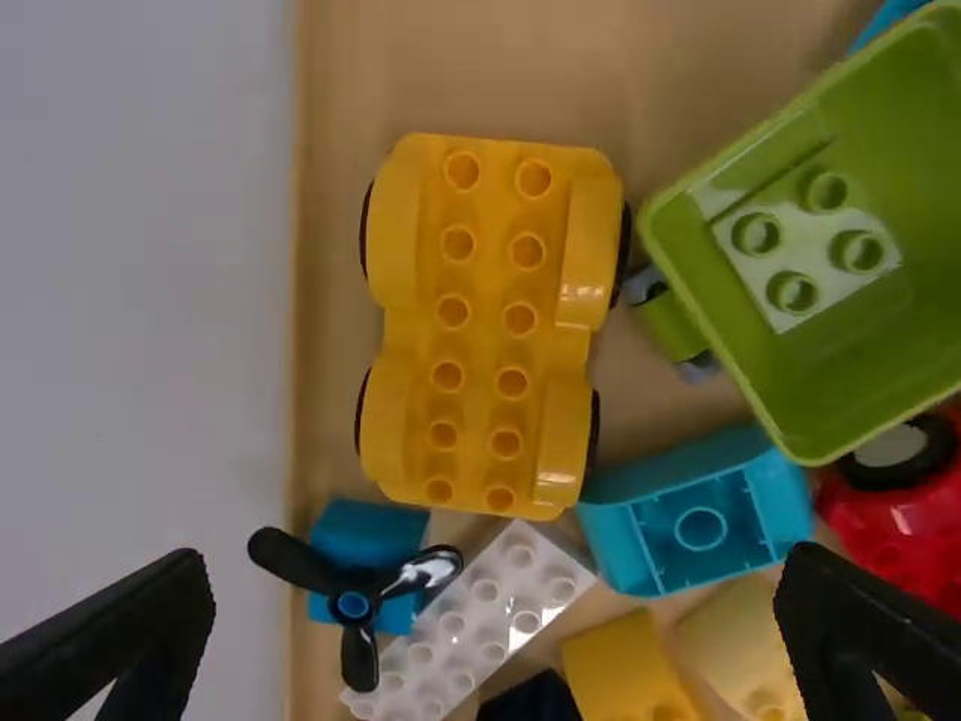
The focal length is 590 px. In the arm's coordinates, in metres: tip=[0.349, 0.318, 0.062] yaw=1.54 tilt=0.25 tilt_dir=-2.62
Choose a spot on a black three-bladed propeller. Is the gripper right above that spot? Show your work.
Black three-bladed propeller: at (356, 606)
Going straight down, the gripper lands at: (526, 448)
Offset right in the picture ≈ -0.051 m
Offset up in the picture ≈ -0.056 m
Picture right, in the arm's axes = (cos(yaw), sin(yaw)) = (cos(1.54), sin(1.54)) = (0.031, 1.000)
Picture up, in the arm's axes = (-sin(yaw), cos(yaw)) = (-1.000, 0.031)
Move = offset right * picture right + offset up * picture up = -0.051 * (0.031, 1.000) + (-0.056) * (-1.000, 0.031) = (0.054, -0.053) m
New position = tip + move = (0.349, 0.318) + (0.054, -0.053) = (0.403, 0.265) m
Distance to move = sqrt(0.054^2 + (-0.053)^2) = 0.076 m
Lined up (within 0.02 m)? 0.076 >= 0.02, so no
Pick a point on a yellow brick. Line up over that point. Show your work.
Yellow brick: at (623, 669)
Going straight down, the gripper lands at: (526, 448)
Offset right in the picture ≈ 0.029 m
Offset up in the picture ≈ -0.080 m
Picture right, in the arm's axes = (cos(yaw), sin(yaw)) = (cos(1.54), sin(1.54)) = (0.031, 1.000)
Picture up, in the arm's axes = (-sin(yaw), cos(yaw)) = (-1.000, 0.031)
Move = offset right * picture right + offset up * picture up = 0.029 * (0.031, 1.000) + (-0.080) * (-1.000, 0.031) = (0.081, 0.027) m
New position = tip + move = (0.349, 0.318) + (0.081, 0.027) = (0.430, 0.345) m
Distance to move = sqrt(0.081^2 + 0.027^2) = 0.085 m
Lined up already (within 0.02 m)? 0.085 >= 0.02, so no
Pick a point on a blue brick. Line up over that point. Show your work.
Blue brick: at (368, 526)
Going straight down, the gripper lands at: (526, 448)
Offset right in the picture ≈ -0.050 m
Offset up in the picture ≈ -0.035 m
Picture right, in the arm's axes = (cos(yaw), sin(yaw)) = (cos(1.54), sin(1.54)) = (0.031, 1.000)
Picture up, in the arm's axes = (-sin(yaw), cos(yaw)) = (-1.000, 0.031)
Move = offset right * picture right + offset up * picture up = -0.050 * (0.031, 1.000) + (-0.035) * (-1.000, 0.031) = (0.033, -0.051) m
New position = tip + move = (0.349, 0.318) + (0.033, -0.051) = (0.382, 0.267) m
Distance to move = sqrt(0.033^2 + (-0.051)^2) = 0.061 m
Lined up already (within 0.02 m)? 0.061 >= 0.02, so no
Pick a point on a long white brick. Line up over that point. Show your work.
Long white brick: at (494, 609)
Going straight down, the gripper lands at: (526, 448)
Offset right in the picture ≈ -0.011 m
Offset up in the picture ≈ -0.062 m
Picture right, in the arm's axes = (cos(yaw), sin(yaw)) = (cos(1.54), sin(1.54)) = (0.031, 1.000)
Picture up, in the arm's axes = (-sin(yaw), cos(yaw)) = (-1.000, 0.031)
Move = offset right * picture right + offset up * picture up = -0.011 * (0.031, 1.000) + (-0.062) * (-1.000, 0.031) = (0.062, -0.013) m
New position = tip + move = (0.349, 0.318) + (0.062, -0.013) = (0.411, 0.305) m
Distance to move = sqrt(0.062^2 + (-0.013)^2) = 0.063 m
Lined up already (within 0.02 m)? 0.063 >= 0.02, so no
